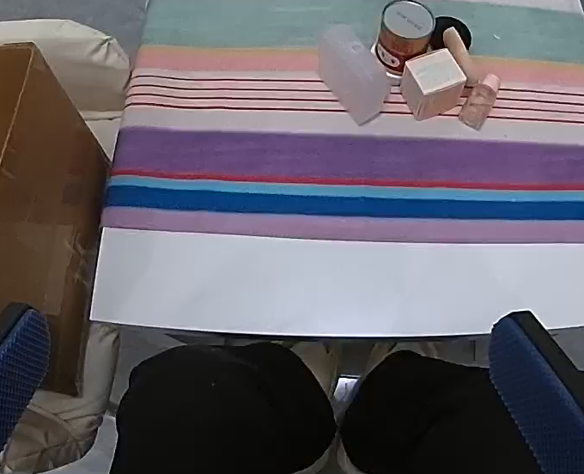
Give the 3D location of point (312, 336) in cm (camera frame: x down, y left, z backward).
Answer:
(9.1, -1.9, -47.7)

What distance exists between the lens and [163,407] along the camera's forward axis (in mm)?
394

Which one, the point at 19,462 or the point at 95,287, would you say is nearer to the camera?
the point at 19,462

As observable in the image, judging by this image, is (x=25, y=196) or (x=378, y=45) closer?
(x=25, y=196)

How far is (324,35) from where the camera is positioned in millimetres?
483

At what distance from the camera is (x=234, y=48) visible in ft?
1.881

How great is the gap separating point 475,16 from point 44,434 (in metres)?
0.668

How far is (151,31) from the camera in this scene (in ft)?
1.923

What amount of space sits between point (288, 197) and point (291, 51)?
17.7 centimetres

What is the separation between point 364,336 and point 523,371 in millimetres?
382

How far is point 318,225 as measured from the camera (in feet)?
1.664

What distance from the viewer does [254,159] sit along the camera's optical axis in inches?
20.88

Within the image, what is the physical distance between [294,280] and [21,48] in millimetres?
322

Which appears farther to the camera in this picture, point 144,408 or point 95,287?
point 95,287

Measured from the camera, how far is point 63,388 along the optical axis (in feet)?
1.562

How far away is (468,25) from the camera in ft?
1.872

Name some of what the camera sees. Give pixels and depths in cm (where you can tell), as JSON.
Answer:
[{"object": "clear plastic case", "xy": [355, 74]}, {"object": "striped cloth", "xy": [375, 168], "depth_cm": 52.1}, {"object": "black lid", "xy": [447, 23]}, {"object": "small pink bottle", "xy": [480, 101], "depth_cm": 52.5}, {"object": "red-brown round tin", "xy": [405, 35], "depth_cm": 48.0}, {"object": "white table", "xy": [349, 288], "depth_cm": 48.8}]

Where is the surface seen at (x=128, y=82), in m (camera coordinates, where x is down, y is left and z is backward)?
(-0.175, 0.189, -0.571)
